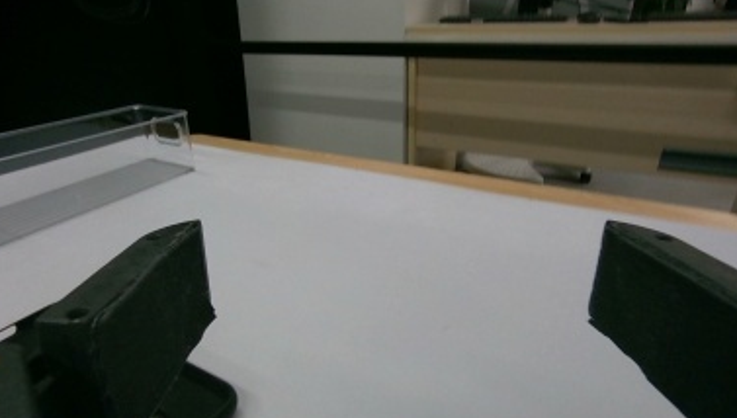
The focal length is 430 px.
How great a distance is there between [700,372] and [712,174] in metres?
1.52

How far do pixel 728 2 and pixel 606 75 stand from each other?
1.770ft

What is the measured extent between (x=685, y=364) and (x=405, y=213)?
1.102 ft

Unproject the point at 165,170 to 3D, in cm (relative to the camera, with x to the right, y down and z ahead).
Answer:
(-24.3, -4.5, 50.2)

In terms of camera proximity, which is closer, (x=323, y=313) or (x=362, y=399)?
(x=362, y=399)

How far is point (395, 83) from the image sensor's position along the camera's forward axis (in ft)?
5.08

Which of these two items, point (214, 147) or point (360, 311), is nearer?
point (360, 311)

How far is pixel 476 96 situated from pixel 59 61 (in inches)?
48.50

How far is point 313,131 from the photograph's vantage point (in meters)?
1.80

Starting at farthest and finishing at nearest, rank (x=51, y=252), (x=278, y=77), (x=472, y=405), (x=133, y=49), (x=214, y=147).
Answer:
(x=278, y=77)
(x=133, y=49)
(x=214, y=147)
(x=51, y=252)
(x=472, y=405)

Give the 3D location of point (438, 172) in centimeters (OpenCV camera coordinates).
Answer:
(9.4, -4.8, 57.1)

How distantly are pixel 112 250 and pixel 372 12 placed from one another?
135.4cm

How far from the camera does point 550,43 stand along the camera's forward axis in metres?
1.02

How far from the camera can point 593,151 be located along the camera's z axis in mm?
1372

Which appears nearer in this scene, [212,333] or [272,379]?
[272,379]

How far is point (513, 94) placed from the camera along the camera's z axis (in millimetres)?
1412

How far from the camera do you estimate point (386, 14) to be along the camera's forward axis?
145.4cm

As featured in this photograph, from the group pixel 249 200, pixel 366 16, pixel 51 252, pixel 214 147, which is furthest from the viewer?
pixel 366 16

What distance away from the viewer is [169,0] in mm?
1323

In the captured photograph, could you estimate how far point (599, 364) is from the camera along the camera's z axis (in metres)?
0.23

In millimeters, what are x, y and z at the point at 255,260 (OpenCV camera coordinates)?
(-89, 41, 333)

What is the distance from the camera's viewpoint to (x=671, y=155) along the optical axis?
4.179ft

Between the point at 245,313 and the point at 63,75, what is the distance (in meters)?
1.16
